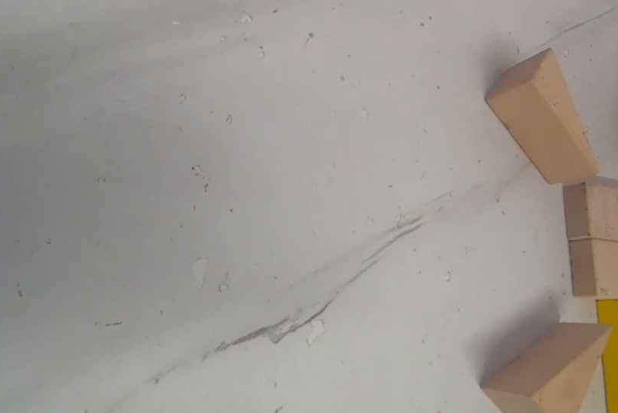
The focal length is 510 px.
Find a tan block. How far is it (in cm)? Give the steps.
Position in the image: (532, 104)
Opposite edges: (516, 65), (561, 182)
Apparent size = √((561 - 516)² + (182 - 65)²) = 125 px
Real size ≈ 6.6 cm
Distance = focal length × real size / apparent size = 510 × 6.6 / 125 = 26.9 cm
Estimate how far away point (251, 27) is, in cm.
23.2
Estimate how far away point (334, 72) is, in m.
0.245
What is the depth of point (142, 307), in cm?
19.3
